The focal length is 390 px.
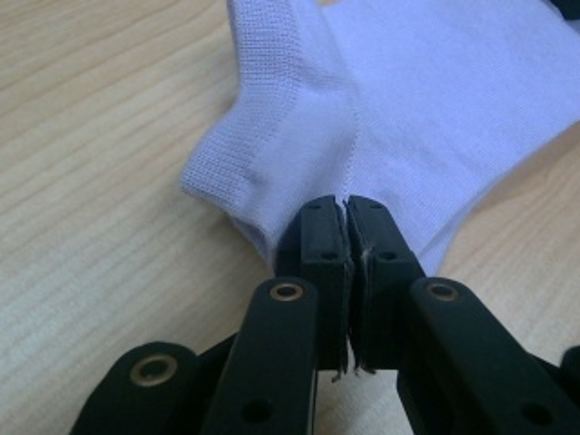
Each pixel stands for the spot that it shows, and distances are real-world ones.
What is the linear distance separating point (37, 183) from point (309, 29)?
0.282 feet

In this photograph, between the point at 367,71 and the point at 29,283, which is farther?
the point at 367,71

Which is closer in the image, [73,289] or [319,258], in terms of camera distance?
[319,258]

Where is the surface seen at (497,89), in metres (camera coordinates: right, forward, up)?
(0.067, 0.124, 0.041)

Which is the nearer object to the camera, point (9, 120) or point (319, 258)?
point (319, 258)

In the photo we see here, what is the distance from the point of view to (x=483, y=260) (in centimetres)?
11.8

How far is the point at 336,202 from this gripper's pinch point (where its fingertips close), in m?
0.02

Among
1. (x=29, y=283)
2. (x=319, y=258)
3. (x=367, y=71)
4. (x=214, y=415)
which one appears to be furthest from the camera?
(x=367, y=71)

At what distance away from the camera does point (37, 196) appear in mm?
110

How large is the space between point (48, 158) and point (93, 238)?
0.096 feet

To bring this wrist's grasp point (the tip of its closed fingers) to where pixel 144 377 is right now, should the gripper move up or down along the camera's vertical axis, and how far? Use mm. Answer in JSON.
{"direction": "down", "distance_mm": 17}

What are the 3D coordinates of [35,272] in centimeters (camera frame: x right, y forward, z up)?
(-6.5, 10.2, -1.4)

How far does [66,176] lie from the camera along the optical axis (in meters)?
0.11

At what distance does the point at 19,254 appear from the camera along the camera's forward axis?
0.340ft

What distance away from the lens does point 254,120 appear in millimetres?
96

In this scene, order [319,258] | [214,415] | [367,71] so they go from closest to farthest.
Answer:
1. [214,415]
2. [319,258]
3. [367,71]

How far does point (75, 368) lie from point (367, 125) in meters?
0.10

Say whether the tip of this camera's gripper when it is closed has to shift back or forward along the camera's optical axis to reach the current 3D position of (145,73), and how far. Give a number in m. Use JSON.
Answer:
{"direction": "forward", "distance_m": 0.019}

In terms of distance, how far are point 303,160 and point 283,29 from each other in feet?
0.11

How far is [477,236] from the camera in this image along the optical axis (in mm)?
121

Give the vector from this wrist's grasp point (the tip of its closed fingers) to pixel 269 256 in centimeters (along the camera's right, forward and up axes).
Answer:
(-1.9, -1.8, -0.3)

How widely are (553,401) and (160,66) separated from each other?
0.446 feet

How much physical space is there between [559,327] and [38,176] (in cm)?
15.7

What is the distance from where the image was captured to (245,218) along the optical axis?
0.09 metres

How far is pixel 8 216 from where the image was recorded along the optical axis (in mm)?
107

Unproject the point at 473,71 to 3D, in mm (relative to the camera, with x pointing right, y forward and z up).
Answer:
(61, 126, 48)

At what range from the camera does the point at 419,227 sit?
0.331 feet
